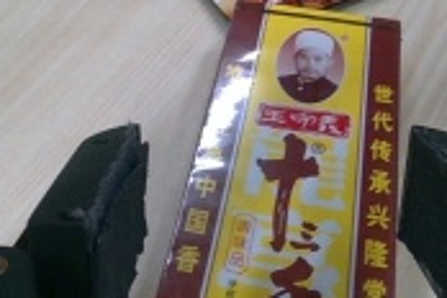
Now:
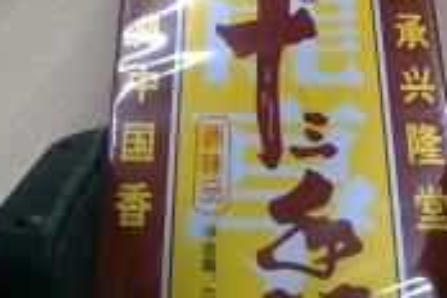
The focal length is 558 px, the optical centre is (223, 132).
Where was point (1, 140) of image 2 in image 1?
[11, 181]
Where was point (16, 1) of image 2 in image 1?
[31, 82]
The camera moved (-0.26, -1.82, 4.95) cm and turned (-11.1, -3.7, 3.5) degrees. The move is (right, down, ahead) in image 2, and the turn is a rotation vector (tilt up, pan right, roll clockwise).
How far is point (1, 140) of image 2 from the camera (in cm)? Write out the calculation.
Same point in image 1: (11, 181)
Lens distortion: small
Corrected for the turn = (11, 181) rotated by (11.1, 3.7, -3.5) degrees = (51, 84)
Shift in y = 84 − 140 = -56 px
Pixels from centre = 84 − 132 = -48 px
Depth = (focal length × move down − pixels from centre × move ahead) / shift = (558 × (-1.82) − (-48) × 4.95) / (-56) = (-1015.56 − (-237.6)) / (-56) = -777.96 / (-56) = 13.9 cm
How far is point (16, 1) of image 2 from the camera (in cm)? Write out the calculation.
Same point in image 1: (31, 82)
Lens distortion: small
Corrected for the turn = (31, 82) rotated by (11.1, 3.7, -3.5) degrees = (59, -17)
Shift in x = 59 − 16 = 43 px
Pixels from centre = 59 − 223 = -164 px
Depth = (focal length × move right − pixels from centre × move ahead) / shift = (558 × (-0.26) − (-164) × 4.95) / 43 = (-145.08 − (-811.8)) / 43 = 666.72 / 43 = 15.5 cm
